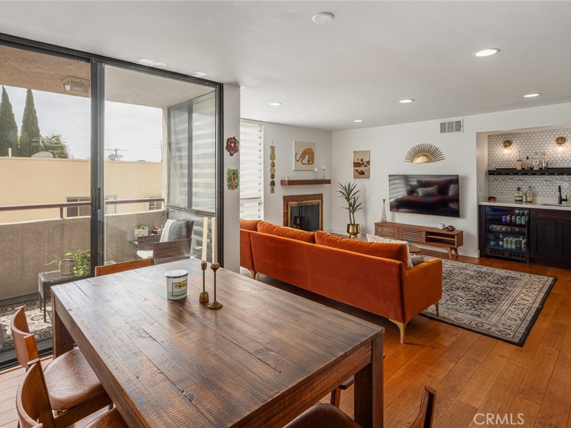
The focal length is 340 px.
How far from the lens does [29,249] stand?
2995 mm

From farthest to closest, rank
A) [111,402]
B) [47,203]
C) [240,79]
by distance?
[240,79], [47,203], [111,402]

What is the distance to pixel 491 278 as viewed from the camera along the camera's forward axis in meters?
4.52

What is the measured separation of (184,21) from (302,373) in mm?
2275

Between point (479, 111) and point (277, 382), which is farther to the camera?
point (479, 111)

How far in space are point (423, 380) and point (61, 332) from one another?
234 centimetres

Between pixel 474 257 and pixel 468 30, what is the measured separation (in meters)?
4.44

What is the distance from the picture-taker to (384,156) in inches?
273

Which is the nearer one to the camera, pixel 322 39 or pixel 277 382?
pixel 277 382

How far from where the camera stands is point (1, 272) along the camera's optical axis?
2791 millimetres

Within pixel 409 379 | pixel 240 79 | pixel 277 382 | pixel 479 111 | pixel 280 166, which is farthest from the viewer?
pixel 280 166

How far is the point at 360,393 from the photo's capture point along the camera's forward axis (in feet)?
4.47

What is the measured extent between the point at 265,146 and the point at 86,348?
5368mm

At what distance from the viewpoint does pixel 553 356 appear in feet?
8.58

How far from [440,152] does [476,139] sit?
63 centimetres

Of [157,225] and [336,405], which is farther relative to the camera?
[157,225]

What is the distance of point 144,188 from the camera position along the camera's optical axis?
3.22m

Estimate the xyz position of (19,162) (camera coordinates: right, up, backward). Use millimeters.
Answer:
(-2082, 405, -2661)

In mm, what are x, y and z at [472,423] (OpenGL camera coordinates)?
(1091, -1221, -1935)

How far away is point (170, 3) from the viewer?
202 centimetres

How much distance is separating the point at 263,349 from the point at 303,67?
271cm

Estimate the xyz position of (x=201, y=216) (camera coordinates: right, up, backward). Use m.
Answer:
(-0.93, -0.03, -3.74)

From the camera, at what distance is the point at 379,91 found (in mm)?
4064
